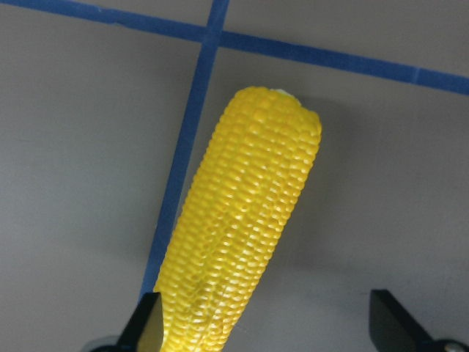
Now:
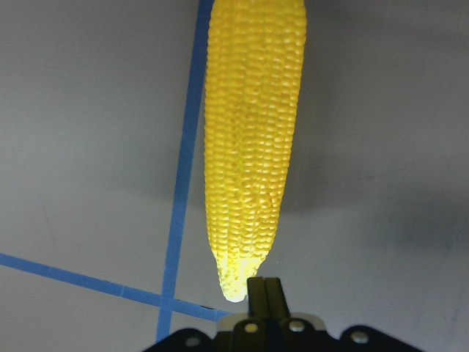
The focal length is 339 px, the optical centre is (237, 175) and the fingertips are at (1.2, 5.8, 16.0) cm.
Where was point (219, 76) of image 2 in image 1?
[211, 177]
